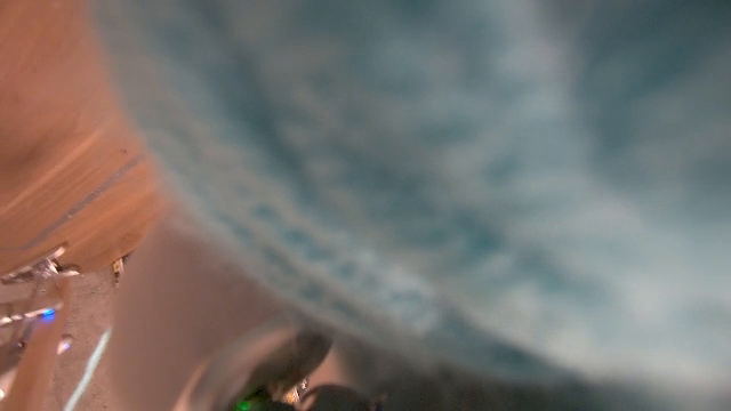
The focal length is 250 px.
From where the picture was taken, the spot at pixel 88,283 is about 84 cm away.
Relative to the camera, the spot at pixel 107,279 is deeper than the spot at pixel 99,240 by 17 cm.
Along the camera's viewing axis, the spot at pixel 114,96 is 37 cm out.
Between the spot at pixel 99,240 and the spot at pixel 79,240, the distance is 5 cm.
Weighing the spot at pixel 98,248 against the spot at pixel 98,94 for camera distance, the nearer is the spot at pixel 98,94.
